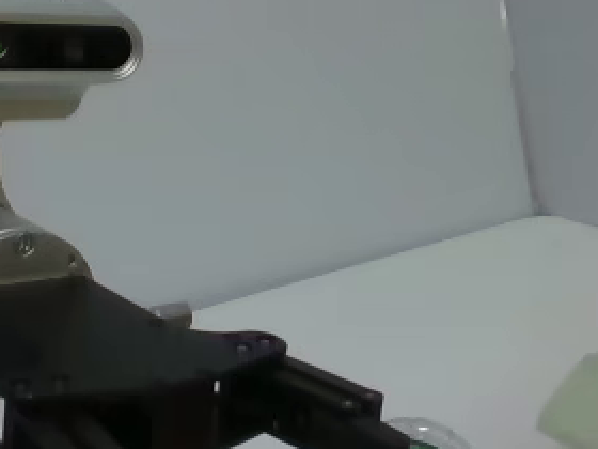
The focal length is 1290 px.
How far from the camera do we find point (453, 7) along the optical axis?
95.5 centimetres

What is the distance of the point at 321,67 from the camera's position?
3.050 ft

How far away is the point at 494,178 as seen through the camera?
988mm

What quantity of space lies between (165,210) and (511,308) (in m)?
0.26

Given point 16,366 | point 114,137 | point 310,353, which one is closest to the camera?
point 16,366

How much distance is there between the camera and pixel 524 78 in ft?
3.18

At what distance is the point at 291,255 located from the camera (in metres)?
0.94

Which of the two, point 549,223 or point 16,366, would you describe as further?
point 549,223

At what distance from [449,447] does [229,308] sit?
435mm

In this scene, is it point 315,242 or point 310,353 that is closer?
point 310,353

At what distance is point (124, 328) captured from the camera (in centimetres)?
38.9

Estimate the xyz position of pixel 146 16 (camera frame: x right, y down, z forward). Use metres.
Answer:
(-0.105, -0.143, 0.883)

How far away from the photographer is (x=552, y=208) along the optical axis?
984 millimetres

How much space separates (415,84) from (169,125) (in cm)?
18.8

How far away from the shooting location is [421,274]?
0.90 m

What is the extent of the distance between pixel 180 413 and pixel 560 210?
0.66 metres

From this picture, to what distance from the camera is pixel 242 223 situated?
92.9 centimetres

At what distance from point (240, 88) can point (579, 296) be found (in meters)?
0.28

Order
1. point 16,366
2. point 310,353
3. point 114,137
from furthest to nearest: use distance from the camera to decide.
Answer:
point 114,137 → point 310,353 → point 16,366

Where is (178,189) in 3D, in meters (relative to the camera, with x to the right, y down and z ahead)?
(-0.085, -0.025, 0.910)

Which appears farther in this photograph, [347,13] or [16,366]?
[347,13]

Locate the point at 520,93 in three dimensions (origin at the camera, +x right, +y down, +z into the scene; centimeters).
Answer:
(16.9, -10.0, 98.0)

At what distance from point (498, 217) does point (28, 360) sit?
26.35 inches
